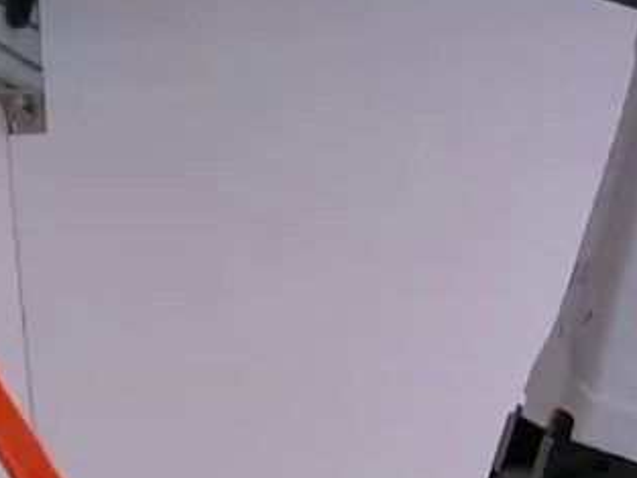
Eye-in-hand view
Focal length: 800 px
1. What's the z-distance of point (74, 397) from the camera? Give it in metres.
0.781 metres
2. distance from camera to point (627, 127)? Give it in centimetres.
30.2 centimetres
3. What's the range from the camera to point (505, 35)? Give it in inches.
31.1 inches
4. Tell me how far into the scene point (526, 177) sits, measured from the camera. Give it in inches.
31.1 inches
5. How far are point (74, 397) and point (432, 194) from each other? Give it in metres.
0.408 metres
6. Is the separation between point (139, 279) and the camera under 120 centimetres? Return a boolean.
true
